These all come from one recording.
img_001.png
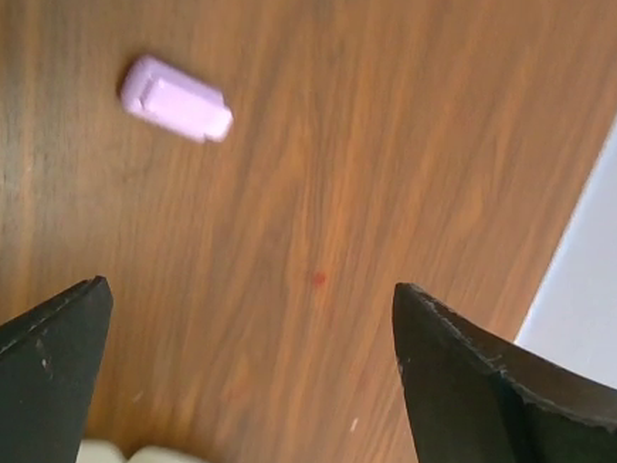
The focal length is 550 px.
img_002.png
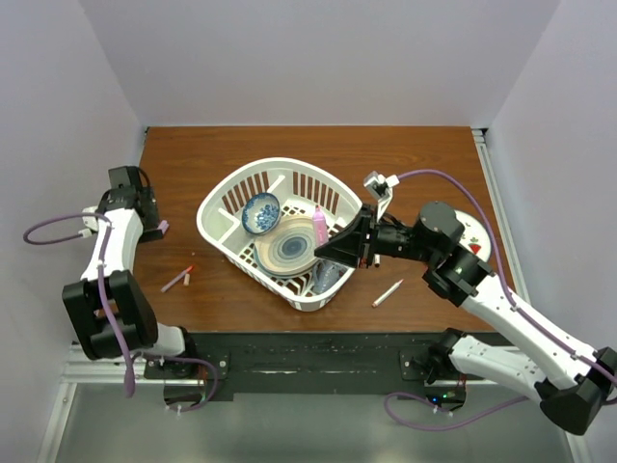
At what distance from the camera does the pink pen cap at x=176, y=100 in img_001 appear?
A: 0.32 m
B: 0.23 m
B
